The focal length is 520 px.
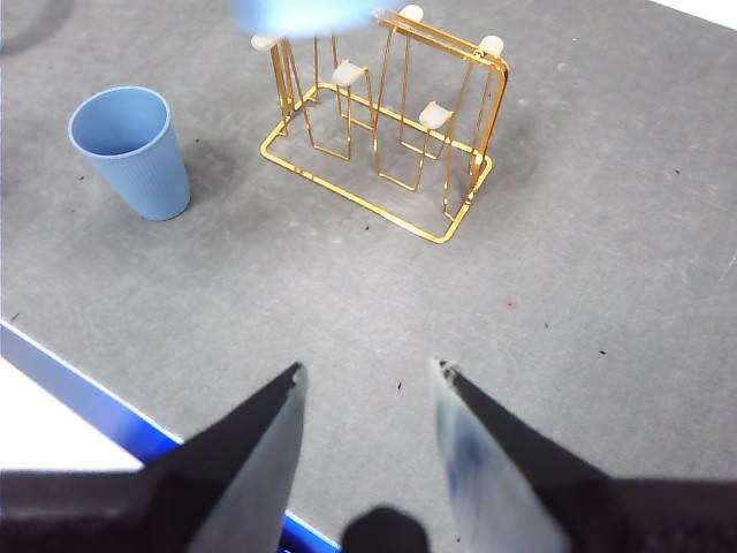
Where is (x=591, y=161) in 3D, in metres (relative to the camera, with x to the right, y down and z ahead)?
(0.230, -0.122, 0.562)

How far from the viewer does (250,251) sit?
19.62 inches

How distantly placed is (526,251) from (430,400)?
0.586 feet

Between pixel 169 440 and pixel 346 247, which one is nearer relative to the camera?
pixel 169 440

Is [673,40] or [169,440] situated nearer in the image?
[169,440]

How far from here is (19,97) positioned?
57.8 cm

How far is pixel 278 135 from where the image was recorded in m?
0.57

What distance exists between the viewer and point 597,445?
42.4 centimetres

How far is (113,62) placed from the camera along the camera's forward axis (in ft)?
2.00

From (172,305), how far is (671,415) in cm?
44.1

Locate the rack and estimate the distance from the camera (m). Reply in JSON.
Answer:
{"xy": [466, 196], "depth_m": 0.533}

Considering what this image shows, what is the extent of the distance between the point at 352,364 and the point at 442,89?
350 millimetres

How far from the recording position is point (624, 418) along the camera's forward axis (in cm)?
43.5

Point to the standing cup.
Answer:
(129, 149)

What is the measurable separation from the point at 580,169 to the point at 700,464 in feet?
0.99

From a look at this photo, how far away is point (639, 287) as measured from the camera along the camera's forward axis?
1.615 feet

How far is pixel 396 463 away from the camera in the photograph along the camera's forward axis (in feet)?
1.36

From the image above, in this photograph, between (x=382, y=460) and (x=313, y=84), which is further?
(x=313, y=84)

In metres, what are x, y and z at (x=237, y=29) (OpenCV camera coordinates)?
(-0.173, -0.304, 0.645)
